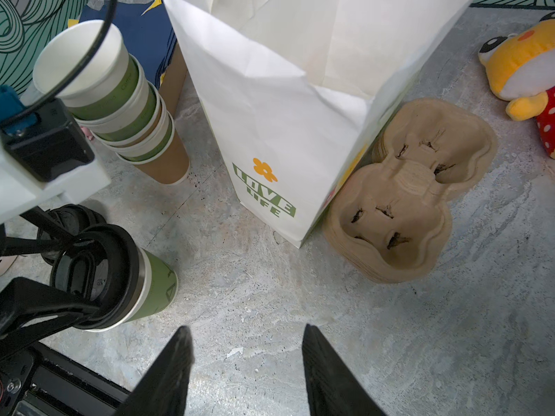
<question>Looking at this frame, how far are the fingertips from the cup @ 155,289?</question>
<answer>approx. 19.9 cm</answer>
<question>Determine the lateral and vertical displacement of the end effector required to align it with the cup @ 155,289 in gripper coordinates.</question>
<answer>left 9.9 cm and down 10.9 cm</answer>
